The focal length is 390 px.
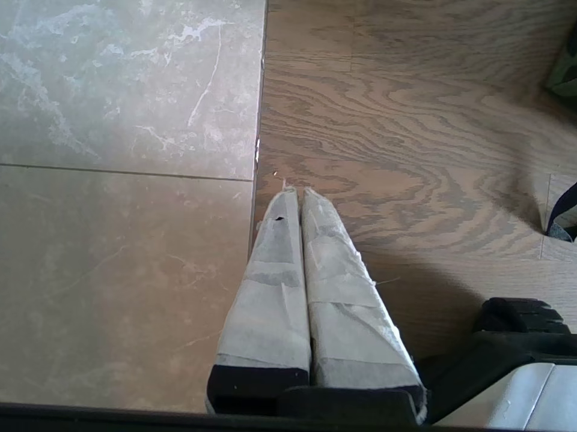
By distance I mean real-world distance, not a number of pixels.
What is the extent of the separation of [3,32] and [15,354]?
0.502m

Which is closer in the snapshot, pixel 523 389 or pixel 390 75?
pixel 523 389

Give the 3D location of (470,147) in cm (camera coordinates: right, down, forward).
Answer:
(27.2, -10.2, 59.0)

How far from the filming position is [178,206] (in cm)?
57.2

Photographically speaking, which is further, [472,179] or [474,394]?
[472,179]

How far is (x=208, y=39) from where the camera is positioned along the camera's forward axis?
0.566 meters

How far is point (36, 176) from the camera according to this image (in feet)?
1.847

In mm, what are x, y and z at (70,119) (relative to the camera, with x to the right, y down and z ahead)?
(-330, -148, 561)

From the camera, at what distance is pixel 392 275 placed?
0.598 m

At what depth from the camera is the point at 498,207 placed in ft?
1.957

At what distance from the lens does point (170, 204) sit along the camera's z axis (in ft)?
1.876

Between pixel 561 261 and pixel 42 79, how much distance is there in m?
0.836

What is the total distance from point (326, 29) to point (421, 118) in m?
0.193

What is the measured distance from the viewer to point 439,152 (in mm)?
588

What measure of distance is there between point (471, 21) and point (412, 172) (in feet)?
0.770

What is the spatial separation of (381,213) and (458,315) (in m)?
0.200

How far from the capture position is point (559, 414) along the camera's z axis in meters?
0.353

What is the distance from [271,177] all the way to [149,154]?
18.8 cm

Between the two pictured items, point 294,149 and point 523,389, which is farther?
point 294,149

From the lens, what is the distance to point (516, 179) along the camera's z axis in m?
0.595

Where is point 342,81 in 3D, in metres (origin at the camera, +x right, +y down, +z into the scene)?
(0.081, -0.201, 0.578)
